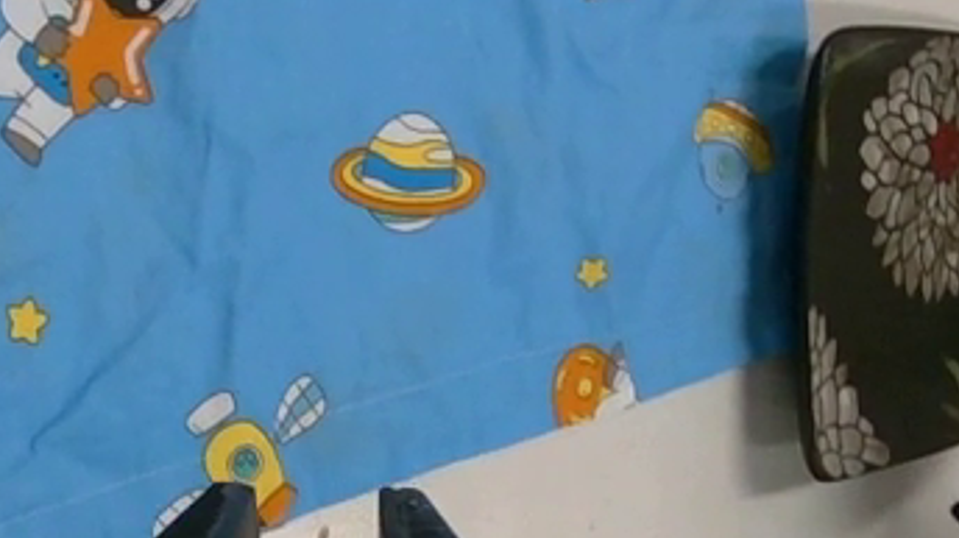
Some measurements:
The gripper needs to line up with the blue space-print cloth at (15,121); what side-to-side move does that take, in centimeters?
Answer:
8.1 cm to the left, more or less.
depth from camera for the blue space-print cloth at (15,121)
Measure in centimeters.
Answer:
It's about 28.0 cm away.
